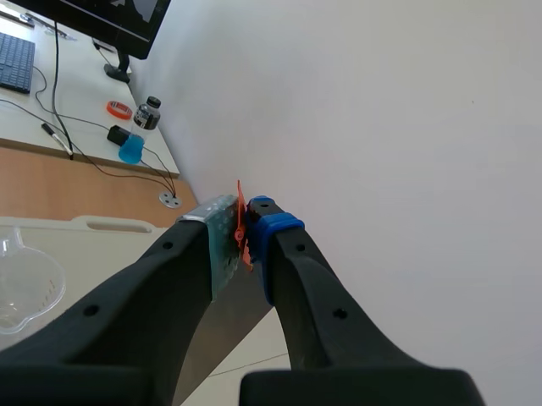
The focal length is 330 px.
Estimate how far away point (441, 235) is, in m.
0.576
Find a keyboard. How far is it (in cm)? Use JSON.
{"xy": [18, 51], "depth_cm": 114.3}
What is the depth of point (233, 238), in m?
0.126
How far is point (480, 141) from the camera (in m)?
0.549
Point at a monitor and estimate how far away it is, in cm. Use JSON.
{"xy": [127, 24], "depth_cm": 121.5}
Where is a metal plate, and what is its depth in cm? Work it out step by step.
Position in the image: (172, 202)
Edges: (160, 194), (179, 207)
Size in the image = sqrt((179 - 160)^2 + (207 - 194)^2) = 23 px
Real size: about 7.0 cm
Distance = focal length * real size / size in the image = 330 * 7.0 / 23 = 100.4 cm
